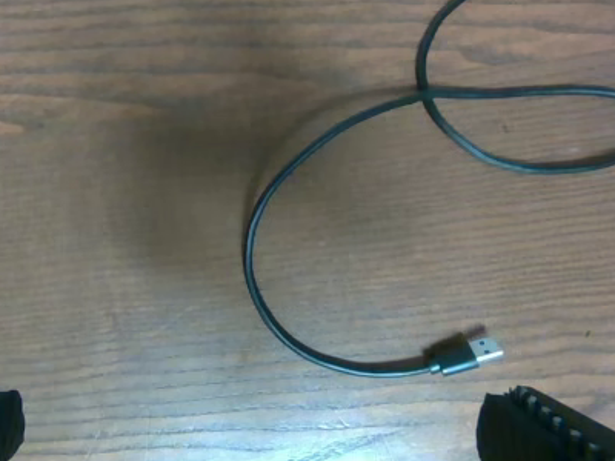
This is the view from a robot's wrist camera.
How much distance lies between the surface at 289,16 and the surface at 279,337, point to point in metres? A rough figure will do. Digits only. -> 0.17
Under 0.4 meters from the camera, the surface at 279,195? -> yes
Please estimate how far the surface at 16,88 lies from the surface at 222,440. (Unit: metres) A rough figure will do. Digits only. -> 0.22
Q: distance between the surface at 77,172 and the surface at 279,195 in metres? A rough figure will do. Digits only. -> 0.11
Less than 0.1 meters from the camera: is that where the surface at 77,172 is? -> no
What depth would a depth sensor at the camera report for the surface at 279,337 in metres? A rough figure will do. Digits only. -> 0.25
